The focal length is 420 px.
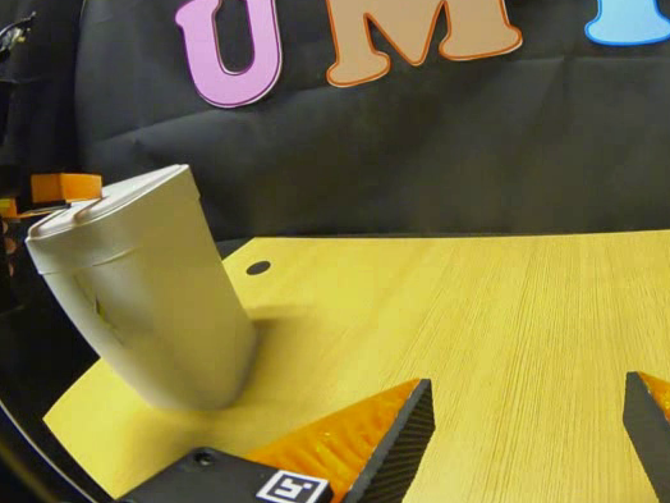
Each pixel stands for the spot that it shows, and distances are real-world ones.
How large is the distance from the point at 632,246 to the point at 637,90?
294 mm

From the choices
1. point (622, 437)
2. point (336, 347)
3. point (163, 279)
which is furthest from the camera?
point (336, 347)

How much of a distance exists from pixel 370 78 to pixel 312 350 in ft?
1.673

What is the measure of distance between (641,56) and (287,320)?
71.3cm

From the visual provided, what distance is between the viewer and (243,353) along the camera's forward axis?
539 millimetres

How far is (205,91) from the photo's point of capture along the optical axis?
80.1 centimetres

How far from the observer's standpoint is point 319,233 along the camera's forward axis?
36.18 inches

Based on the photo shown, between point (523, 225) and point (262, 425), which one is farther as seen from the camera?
point (523, 225)

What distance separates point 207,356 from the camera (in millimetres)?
465

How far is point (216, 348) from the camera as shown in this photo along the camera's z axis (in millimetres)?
485

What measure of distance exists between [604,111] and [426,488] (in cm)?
64.1

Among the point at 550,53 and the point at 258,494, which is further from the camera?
the point at 550,53

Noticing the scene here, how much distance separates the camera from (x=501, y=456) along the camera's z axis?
0.990 feet

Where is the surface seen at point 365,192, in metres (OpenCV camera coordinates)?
(0.057, -0.129, 0.814)

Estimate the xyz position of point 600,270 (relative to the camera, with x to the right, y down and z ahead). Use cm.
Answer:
(37.5, 3.4, 51.6)

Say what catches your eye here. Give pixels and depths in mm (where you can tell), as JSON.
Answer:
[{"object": "tabletop", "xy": [547, 337], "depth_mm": 428}, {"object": "garbage bin", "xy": [152, 291]}]

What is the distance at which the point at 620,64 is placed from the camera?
0.477 m

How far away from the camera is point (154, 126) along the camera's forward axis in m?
0.845
